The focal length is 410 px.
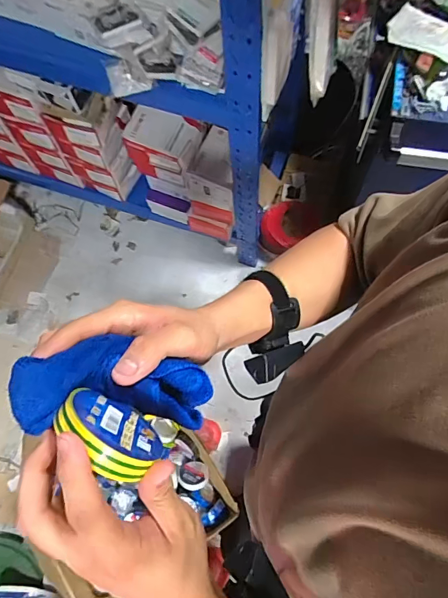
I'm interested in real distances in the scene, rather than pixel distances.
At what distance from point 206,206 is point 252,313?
3.653 feet

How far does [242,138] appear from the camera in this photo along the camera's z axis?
1.066 m

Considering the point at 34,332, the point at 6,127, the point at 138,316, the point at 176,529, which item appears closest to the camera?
the point at 176,529

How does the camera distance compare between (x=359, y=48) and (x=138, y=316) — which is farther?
(x=359, y=48)

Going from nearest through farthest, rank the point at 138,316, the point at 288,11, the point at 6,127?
the point at 138,316 → the point at 288,11 → the point at 6,127

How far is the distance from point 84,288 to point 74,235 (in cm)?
27.4

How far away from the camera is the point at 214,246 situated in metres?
1.833

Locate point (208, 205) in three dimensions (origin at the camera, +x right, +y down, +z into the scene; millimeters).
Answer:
(-48, -313, 1431)

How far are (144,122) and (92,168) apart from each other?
341 mm

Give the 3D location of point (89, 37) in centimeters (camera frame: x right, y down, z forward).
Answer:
(-31.5, -61.6, 105.5)

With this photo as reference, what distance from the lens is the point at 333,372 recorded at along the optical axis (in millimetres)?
358

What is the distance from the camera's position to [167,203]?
1.610m

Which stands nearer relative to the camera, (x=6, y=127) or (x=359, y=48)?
(x=6, y=127)

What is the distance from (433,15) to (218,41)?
53.5 centimetres

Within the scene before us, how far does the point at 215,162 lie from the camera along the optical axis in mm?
1370

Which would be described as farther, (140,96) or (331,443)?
(140,96)

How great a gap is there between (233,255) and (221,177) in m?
0.529

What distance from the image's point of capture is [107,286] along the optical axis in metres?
1.839

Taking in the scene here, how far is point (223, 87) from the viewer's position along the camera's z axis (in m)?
0.966

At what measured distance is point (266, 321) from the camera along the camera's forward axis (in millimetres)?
396

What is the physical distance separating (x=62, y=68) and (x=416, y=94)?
2.842 ft

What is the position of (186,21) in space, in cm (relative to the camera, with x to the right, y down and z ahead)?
(-7.3, -57.0, 90.7)

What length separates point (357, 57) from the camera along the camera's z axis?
205.8 cm
